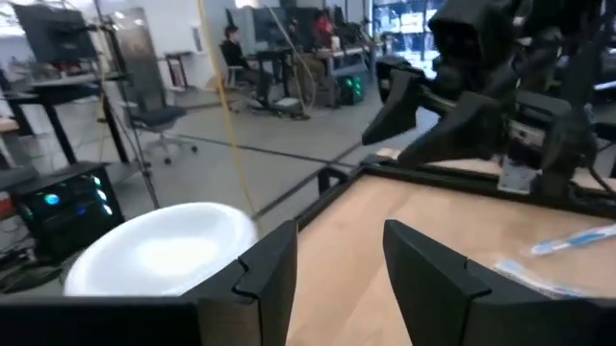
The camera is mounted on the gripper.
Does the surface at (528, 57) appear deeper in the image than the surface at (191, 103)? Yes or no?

no

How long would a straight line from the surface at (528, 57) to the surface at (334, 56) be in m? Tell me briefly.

Around 4.71m, point to point.

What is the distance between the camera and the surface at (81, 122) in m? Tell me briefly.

Maybe 3.21m.

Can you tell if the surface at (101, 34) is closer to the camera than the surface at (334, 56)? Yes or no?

yes

